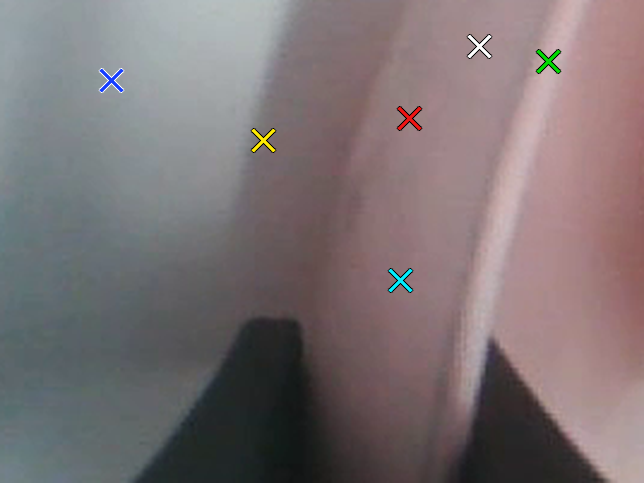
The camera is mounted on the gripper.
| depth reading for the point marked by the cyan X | 0.091 meters |
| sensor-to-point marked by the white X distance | 0.089 meters |
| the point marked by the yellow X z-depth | 0.126 meters |
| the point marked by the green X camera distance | 0.083 meters |
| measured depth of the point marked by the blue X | 0.114 meters |
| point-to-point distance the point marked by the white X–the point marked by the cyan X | 0.019 meters |
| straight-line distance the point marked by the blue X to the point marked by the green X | 0.047 meters |
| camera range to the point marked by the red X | 0.095 meters |
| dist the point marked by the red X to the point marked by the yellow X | 0.034 meters |
